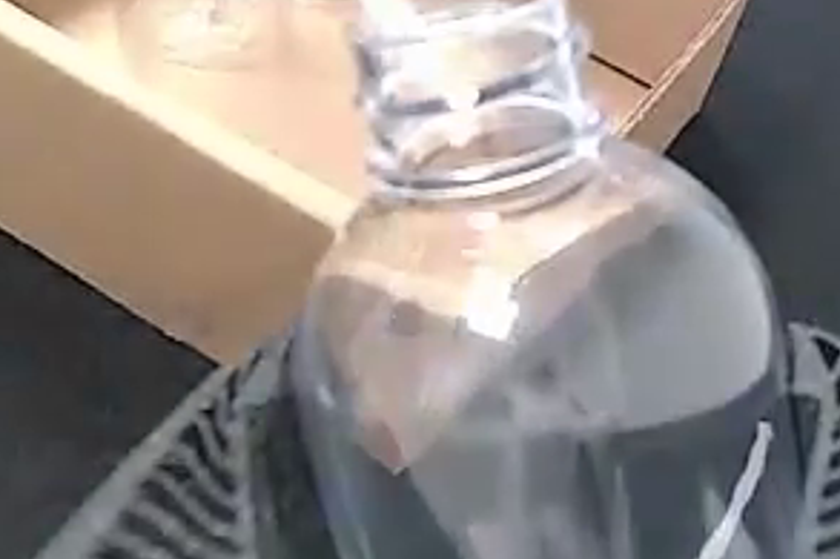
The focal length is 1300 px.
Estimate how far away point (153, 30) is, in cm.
30.2
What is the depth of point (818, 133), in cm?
33.4
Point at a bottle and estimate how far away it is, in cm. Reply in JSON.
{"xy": [540, 351], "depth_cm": 10.5}
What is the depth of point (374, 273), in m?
0.110
